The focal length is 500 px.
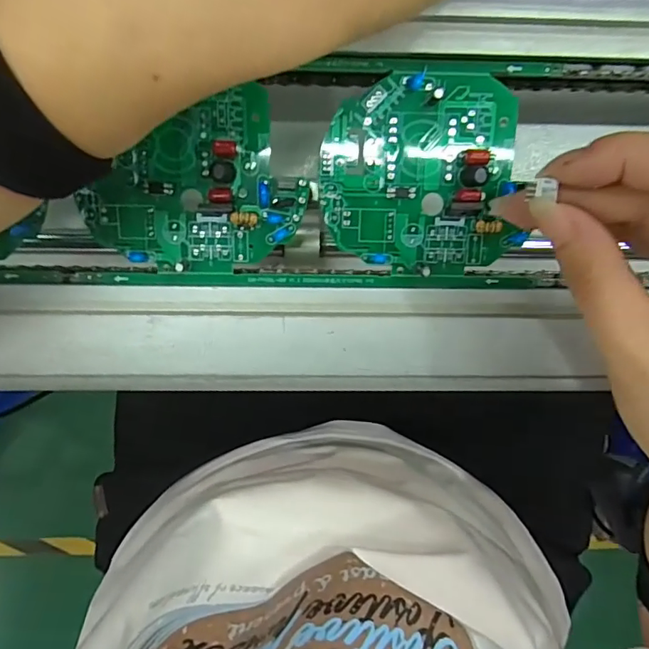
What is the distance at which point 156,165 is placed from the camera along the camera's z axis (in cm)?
21.1

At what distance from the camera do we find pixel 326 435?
0.378 meters

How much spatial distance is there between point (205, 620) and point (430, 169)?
0.227 m

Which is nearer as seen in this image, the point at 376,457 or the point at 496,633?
the point at 496,633

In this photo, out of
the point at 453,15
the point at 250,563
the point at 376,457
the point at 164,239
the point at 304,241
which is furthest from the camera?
the point at 376,457

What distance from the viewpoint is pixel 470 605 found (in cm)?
26.7

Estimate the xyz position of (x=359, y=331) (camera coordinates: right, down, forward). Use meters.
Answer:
(0.016, 0.003, 0.225)

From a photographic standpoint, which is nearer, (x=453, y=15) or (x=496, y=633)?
(x=453, y=15)

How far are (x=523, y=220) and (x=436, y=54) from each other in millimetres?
83

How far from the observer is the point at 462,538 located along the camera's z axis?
293mm

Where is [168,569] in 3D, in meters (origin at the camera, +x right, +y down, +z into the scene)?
(-0.069, 0.109, 0.221)

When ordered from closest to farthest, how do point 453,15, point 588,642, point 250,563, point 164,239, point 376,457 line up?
1. point 453,15
2. point 164,239
3. point 250,563
4. point 376,457
5. point 588,642

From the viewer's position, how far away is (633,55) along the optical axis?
205 mm

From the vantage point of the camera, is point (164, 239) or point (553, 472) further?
point (553, 472)

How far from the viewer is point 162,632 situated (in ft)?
0.689

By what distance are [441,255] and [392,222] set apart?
2.7cm

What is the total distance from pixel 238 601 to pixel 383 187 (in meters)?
0.209

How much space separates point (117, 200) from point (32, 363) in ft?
0.270

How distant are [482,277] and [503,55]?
0.300 ft

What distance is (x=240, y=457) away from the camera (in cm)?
37.9

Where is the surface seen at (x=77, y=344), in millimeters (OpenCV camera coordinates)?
(-109, 9, 220)

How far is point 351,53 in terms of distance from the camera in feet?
0.660

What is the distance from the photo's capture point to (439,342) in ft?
0.750
